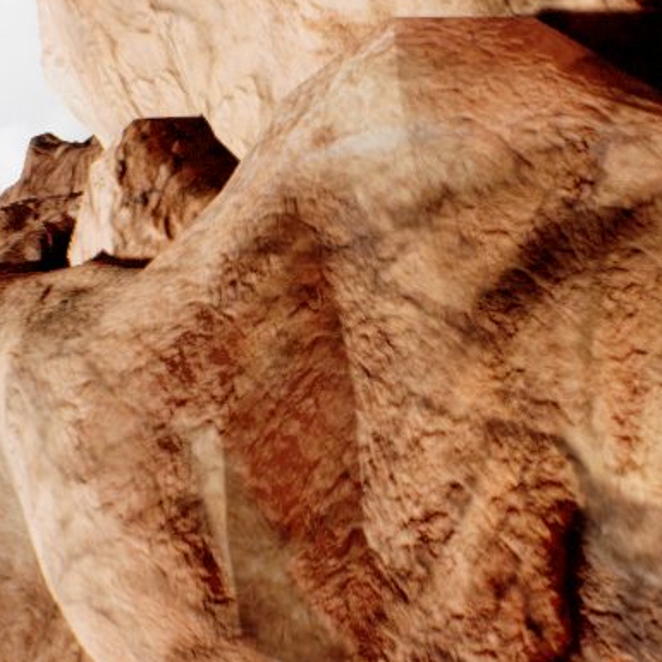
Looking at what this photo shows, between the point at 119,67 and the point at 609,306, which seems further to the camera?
the point at 119,67

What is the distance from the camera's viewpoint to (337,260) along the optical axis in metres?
4.64

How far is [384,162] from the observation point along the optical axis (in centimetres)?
426

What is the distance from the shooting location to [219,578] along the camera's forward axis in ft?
14.1

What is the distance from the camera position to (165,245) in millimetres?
8486

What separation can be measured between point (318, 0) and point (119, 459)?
217 inches

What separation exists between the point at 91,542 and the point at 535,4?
610 cm

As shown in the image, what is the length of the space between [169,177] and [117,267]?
3028mm

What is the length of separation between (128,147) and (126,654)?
719cm

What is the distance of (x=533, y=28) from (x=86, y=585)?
5829mm

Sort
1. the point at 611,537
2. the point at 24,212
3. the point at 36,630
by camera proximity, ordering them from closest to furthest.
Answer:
the point at 611,537 → the point at 36,630 → the point at 24,212

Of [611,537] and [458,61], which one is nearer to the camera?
[611,537]

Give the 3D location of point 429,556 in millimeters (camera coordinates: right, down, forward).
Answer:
(727, 1628, 4074)

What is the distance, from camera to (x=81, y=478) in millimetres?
4701

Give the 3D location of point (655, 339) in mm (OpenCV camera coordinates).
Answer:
(2299, 54, 3748)

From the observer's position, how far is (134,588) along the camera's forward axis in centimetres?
457

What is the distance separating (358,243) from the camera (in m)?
4.53

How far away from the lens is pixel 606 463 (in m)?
3.71

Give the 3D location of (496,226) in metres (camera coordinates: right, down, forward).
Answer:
(1.28, -0.82, 4.12)

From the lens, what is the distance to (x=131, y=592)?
461cm

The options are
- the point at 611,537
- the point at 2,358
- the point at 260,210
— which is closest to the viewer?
the point at 611,537

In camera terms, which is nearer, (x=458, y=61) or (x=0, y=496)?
(x=458, y=61)

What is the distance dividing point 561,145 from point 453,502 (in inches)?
110
